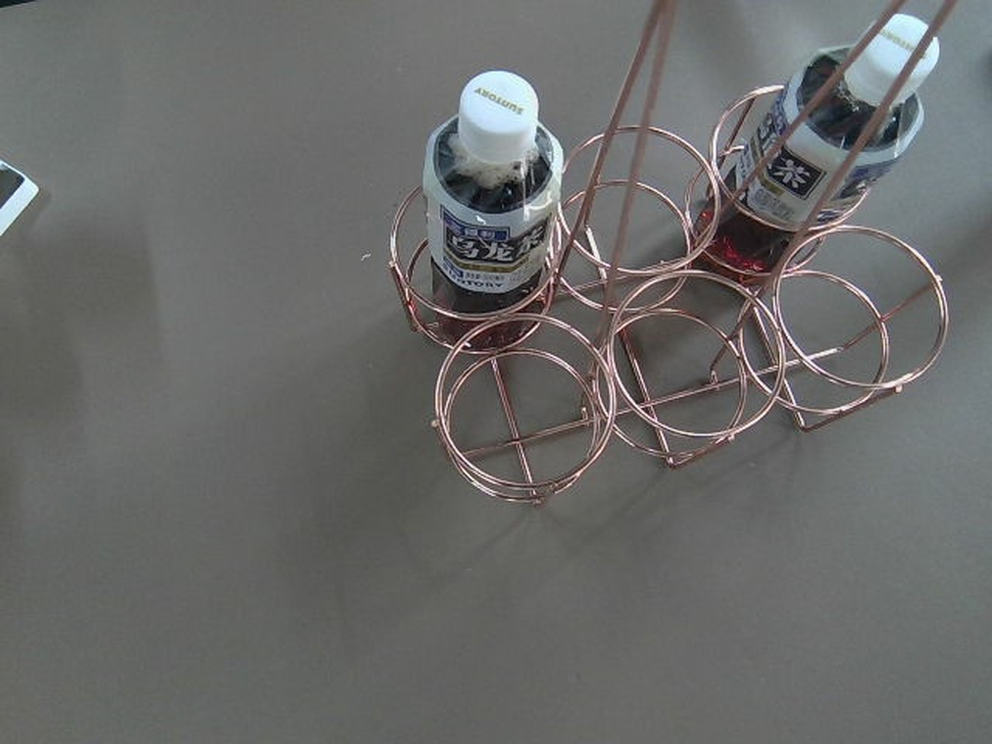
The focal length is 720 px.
For the white bottle cap at column 498, row 107, the width is 2.9 centimetres.
From where the picture was taken, the white bottle cap at column 498, row 107 is about 27.1 centimetres away.
